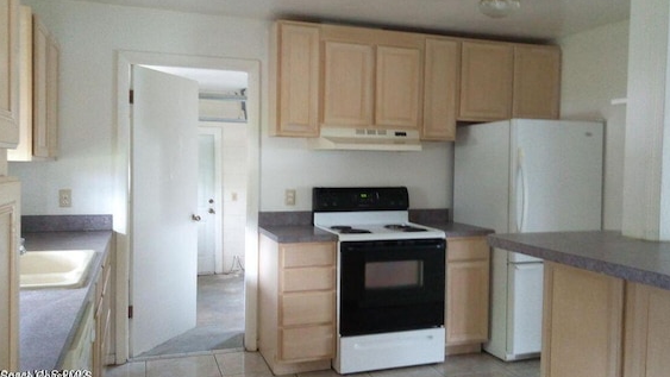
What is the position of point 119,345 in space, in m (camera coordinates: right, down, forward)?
(-1.42, 1.04, 3.42)

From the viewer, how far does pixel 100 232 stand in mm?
3284

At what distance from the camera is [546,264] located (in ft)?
6.12

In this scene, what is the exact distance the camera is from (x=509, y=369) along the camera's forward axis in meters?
3.43

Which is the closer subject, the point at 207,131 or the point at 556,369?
the point at 556,369

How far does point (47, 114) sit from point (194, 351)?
185 centimetres

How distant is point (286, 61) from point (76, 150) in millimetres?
1469

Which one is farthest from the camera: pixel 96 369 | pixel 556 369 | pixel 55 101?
pixel 55 101

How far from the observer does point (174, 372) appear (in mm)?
3285

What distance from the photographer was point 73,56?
3287mm

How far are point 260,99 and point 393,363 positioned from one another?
2.01m

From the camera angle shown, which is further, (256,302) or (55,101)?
(256,302)

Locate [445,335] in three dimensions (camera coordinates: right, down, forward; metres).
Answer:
(0.76, 1.01, 3.52)

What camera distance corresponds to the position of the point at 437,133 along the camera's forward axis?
12.4ft

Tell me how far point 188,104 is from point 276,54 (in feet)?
2.95

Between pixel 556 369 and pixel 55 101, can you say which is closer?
pixel 556 369

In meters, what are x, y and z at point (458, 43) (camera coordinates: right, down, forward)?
(0.92, -1.08, 3.79)

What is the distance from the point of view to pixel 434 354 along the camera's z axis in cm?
345

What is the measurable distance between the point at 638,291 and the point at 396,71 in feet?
8.08

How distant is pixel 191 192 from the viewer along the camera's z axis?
13.0 ft

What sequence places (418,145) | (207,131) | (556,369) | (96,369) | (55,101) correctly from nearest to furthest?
(556,369) → (96,369) → (55,101) → (418,145) → (207,131)

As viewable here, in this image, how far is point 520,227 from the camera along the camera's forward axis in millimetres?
3415

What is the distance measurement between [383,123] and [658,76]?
6.64ft
